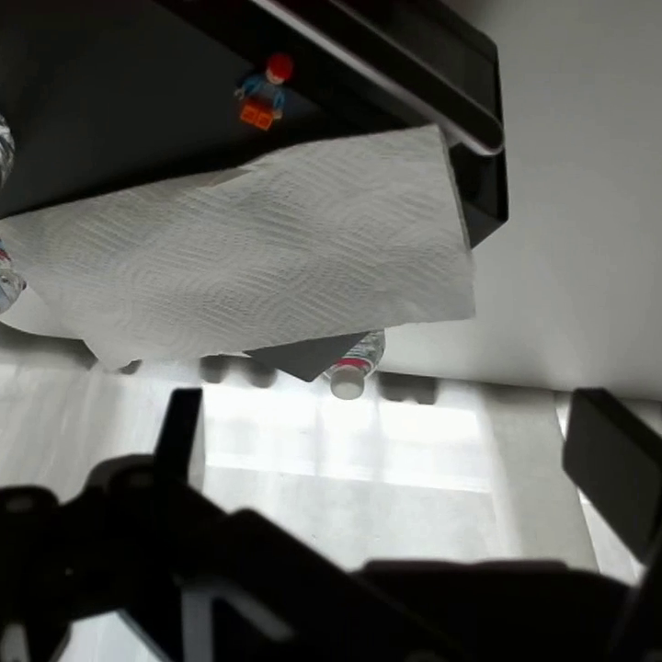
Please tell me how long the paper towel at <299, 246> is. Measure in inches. 11.0
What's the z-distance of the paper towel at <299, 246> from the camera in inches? 16.2
